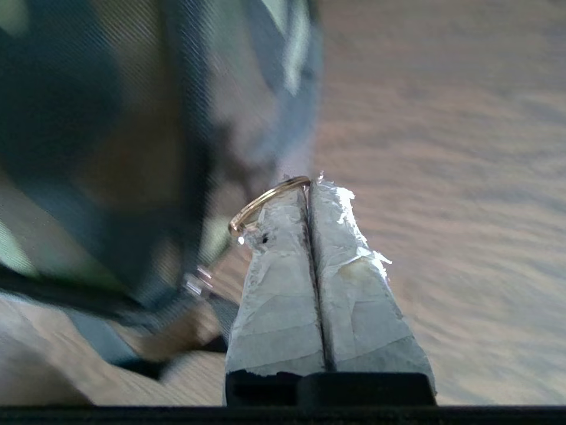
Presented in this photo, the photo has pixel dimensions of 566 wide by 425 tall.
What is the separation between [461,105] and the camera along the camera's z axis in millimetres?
245

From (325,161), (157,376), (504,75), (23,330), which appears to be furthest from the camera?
(23,330)

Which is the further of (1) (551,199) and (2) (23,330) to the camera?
(2) (23,330)

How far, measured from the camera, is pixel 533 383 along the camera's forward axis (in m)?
0.274

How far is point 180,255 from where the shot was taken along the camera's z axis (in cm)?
14.9

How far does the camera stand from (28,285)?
18.8 cm

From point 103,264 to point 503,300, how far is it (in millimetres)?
257

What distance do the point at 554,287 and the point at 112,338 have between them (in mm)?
401

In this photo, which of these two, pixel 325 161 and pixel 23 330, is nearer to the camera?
pixel 325 161

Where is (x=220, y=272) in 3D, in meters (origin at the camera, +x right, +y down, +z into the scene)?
(-0.057, 0.054, 0.342)

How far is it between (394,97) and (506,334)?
185 millimetres

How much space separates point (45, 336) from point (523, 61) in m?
0.557

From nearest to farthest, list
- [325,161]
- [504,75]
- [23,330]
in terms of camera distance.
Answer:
[504,75], [325,161], [23,330]

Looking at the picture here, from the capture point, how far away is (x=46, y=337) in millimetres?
464

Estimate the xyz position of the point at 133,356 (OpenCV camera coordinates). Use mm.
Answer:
(-165, 158, 410)

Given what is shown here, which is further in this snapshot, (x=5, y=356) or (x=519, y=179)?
(x=5, y=356)

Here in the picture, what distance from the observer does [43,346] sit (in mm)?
473

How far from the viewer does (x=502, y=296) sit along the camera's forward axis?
26.7 centimetres

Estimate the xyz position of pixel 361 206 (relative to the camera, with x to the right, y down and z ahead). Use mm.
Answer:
(58, -4, 285)

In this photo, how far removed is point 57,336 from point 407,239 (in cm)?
43.0

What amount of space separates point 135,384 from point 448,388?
332 millimetres

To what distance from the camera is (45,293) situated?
18.4 cm

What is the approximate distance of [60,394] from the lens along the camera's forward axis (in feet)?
1.610
